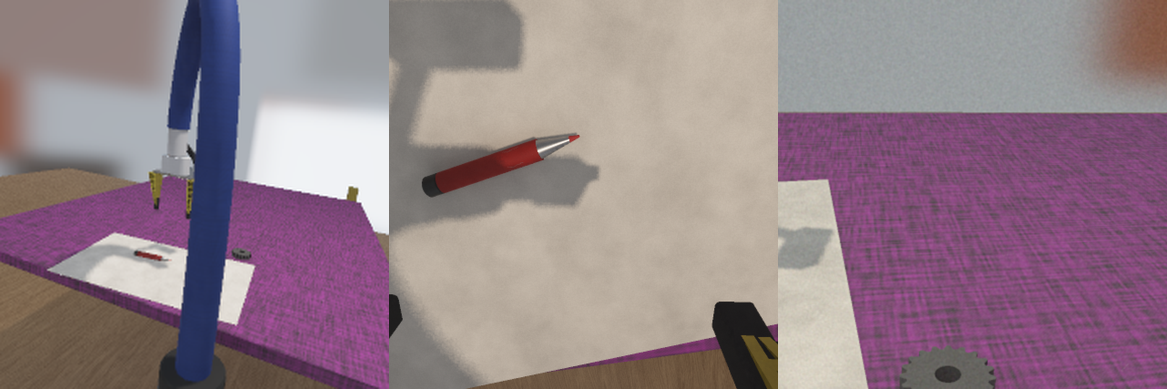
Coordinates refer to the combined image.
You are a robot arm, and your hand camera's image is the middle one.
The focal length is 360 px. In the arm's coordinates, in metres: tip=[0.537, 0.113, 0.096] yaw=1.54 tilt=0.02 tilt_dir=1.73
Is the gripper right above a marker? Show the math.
Marker: at (492, 165)
Where the gripper would land: (576, 161)
Error right in the picture ≈ -0.046 m
Error up in the picture ≈ 0.002 m
Picture right, in the arm's axes = (cos(yaw), sin(yaw)) = (cos(1.54), sin(1.54)) = (0.031, 1.000)
Picture up, in the arm's axes = (-sin(yaw), cos(yaw)) = (-1.000, 0.031)
Move = error right × picture right + error up × picture up = -0.046 × (0.031, 1.000) + 0.002 × (-1.000, 0.031) = (-0.003, -0.046) m
Goal = tip + move = (0.537, 0.113) + (-0.003, -0.046) = (0.534, 0.067) m
Length of the move = √((-0.003)² + (-0.046)²) = 0.046 m
Lined up (within 0.02 m)? 0.046 ≥ 0.02, so no
